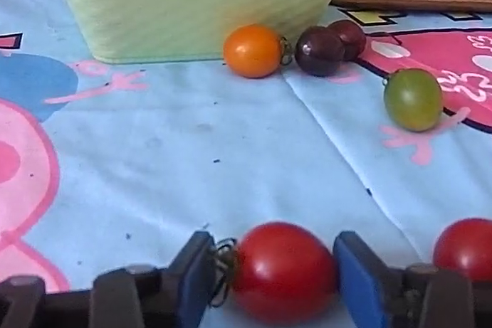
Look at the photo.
1. Which way, rightward or leftward in the camera's view, must the orange fruit at 254,48 be slid to knock into the green tomato at 412,97?
rightward
2. Suppose the green tomato at 412,97 leans over sideways onto the orange fruit at 254,48. Which side of the green tomato at 412,97 should be propped, left or right, camera's view?
left
3. After exchanging the two side halves of this picture, would the left half contain the part of the pale green bowl at 171,16?
no
